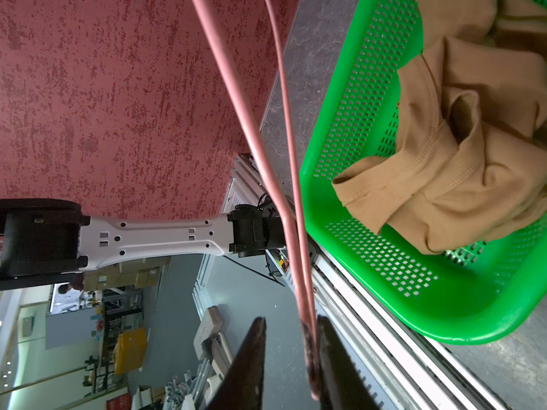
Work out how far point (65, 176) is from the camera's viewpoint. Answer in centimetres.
Approx. 54 centimetres.
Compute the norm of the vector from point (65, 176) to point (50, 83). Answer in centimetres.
Approx. 18 centimetres.
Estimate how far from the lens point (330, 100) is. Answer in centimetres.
Approx. 30 centimetres.
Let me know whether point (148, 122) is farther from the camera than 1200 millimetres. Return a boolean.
False
